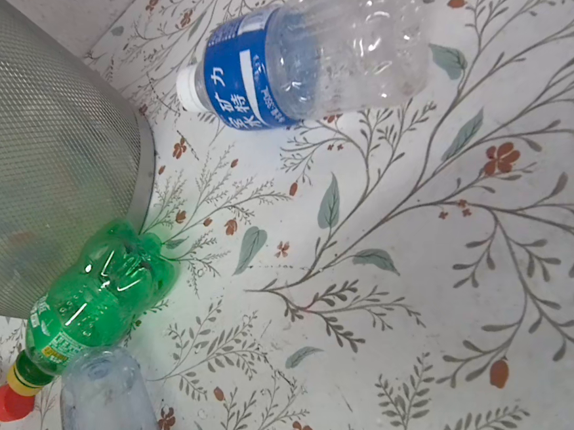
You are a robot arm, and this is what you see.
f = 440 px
If the gripper ignored the item closer to the image's bottom edge, which of the green bottle at x=124, y=276 or the blue-labelled bottle at x=294, y=58 would it pick?
The blue-labelled bottle

Would it be false to say the blue-labelled bottle at x=294, y=58 is to the left of the green bottle at x=124, y=276 from the camera's view?
Yes

Scanning the image right to left, which of the blue-labelled bottle at x=294, y=58 or the green bottle at x=124, y=276 would the arm reach last?
The green bottle

Turn the image upside down: which of the blue-labelled bottle at x=294, y=58 or the green bottle at x=124, y=276 would now appear lower?
The blue-labelled bottle

